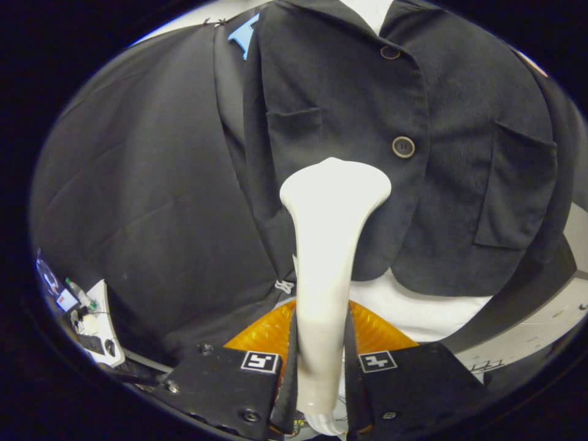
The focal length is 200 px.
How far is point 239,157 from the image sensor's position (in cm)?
74.1

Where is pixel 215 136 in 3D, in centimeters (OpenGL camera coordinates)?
(-33.0, 38.2, -68.5)

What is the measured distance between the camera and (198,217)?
2.375 ft

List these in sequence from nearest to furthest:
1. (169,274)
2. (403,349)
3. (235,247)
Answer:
(403,349)
(169,274)
(235,247)

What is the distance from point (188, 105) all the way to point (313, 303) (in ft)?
2.74

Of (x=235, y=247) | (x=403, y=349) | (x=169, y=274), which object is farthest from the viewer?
(x=235, y=247)

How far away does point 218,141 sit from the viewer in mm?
700

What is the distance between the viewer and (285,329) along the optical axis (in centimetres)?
9.8

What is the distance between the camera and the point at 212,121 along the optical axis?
649mm

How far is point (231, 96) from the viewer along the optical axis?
1.955 feet

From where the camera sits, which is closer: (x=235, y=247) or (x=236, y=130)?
(x=236, y=130)

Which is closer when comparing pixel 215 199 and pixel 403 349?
pixel 403 349

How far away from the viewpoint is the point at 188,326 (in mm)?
703

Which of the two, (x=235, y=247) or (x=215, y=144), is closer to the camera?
(x=215, y=144)

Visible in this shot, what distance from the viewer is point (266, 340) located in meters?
0.08

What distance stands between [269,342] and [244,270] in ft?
2.99

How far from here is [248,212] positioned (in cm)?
89.3

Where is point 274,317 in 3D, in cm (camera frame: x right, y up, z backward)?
(-1.5, -7.1, -11.2)

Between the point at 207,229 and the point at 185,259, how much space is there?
0.17m

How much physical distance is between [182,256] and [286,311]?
738 mm

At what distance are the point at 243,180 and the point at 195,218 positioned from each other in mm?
268

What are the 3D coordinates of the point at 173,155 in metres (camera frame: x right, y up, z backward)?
(-0.455, 0.270, -0.585)

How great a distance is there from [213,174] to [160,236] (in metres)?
0.35
